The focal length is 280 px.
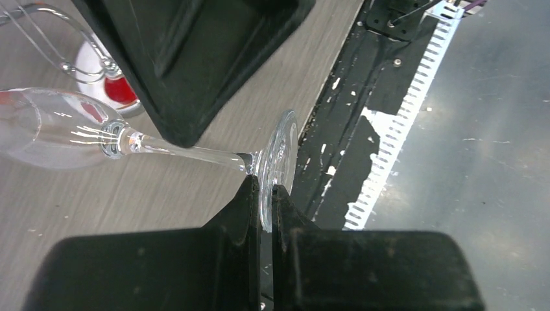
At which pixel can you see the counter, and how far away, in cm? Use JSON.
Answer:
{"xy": [130, 207], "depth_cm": 43.8}

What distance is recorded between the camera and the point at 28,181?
0.460 meters

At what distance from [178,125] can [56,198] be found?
0.481 metres

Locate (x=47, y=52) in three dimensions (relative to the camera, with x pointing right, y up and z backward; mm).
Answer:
(-379, 173, -462)

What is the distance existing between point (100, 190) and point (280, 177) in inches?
15.99

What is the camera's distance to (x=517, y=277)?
1.198 ft

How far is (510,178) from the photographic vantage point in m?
0.369

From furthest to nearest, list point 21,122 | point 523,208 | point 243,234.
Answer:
1. point 523,208
2. point 21,122
3. point 243,234

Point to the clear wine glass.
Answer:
[189, 153]

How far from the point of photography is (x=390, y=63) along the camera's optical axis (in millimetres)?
392

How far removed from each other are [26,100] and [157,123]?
12.0 cm

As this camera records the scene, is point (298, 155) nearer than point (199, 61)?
No

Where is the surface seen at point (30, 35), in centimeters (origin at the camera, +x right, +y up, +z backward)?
(-41.1, 20.4, -46.7)

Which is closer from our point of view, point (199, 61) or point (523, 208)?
point (199, 61)

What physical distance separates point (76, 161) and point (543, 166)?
51.4 cm

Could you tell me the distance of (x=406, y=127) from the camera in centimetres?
38.8

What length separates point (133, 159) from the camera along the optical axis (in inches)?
17.29

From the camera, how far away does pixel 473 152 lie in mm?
376

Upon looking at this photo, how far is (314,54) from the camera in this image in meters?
0.408
